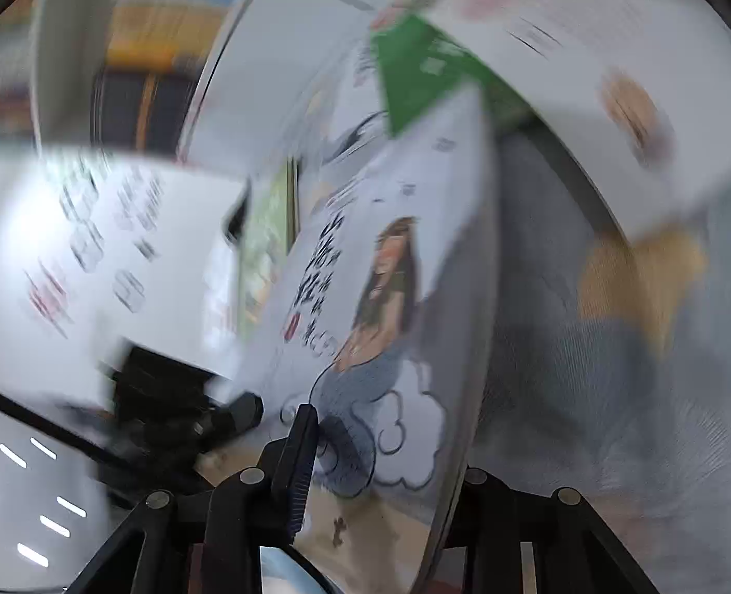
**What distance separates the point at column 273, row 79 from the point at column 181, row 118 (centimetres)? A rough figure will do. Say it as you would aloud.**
twenty-two centimetres

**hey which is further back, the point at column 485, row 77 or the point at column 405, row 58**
the point at column 405, row 58

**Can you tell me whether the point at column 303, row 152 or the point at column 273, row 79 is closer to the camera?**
the point at column 303, row 152

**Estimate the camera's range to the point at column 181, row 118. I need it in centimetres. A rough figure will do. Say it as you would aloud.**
fifty-one centimetres

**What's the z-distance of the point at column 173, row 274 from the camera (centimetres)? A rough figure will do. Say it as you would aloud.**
one hundred fifty-six centimetres

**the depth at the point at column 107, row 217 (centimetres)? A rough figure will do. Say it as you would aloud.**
one hundred thirty-eight centimetres

